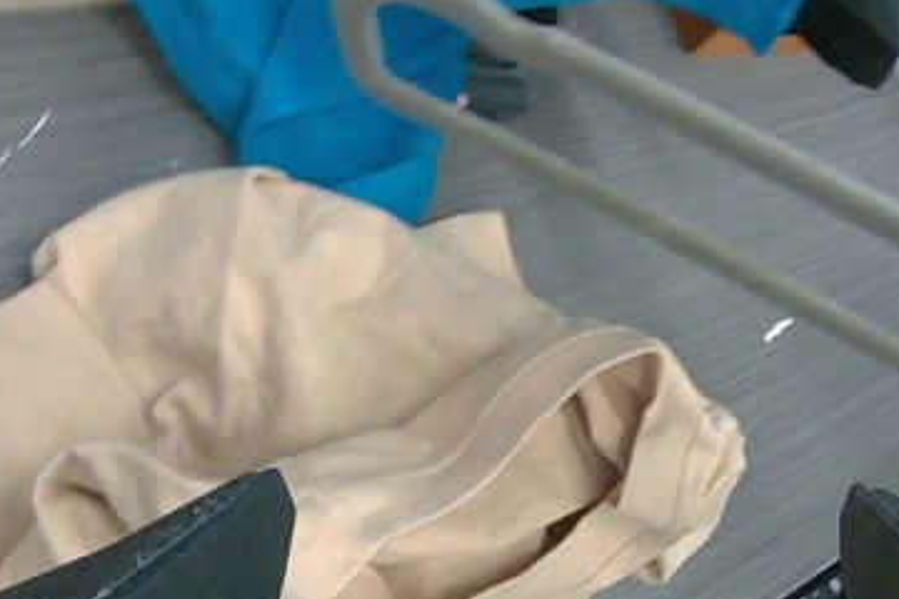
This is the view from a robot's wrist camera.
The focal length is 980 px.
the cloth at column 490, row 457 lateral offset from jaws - left 32 millimeters
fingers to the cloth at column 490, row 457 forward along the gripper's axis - 136 millimeters
